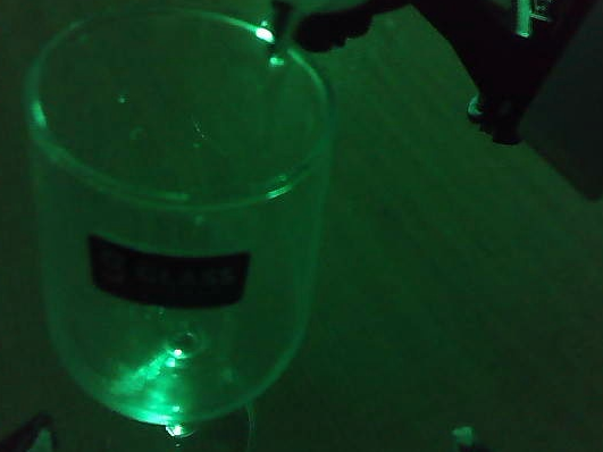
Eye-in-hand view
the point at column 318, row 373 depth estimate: 30 centimetres
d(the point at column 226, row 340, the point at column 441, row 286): 26 centimetres
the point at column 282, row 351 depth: 14 centimetres
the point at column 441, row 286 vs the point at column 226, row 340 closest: the point at column 226, row 340
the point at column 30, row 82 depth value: 40 centimetres
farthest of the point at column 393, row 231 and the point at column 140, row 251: the point at column 393, row 231
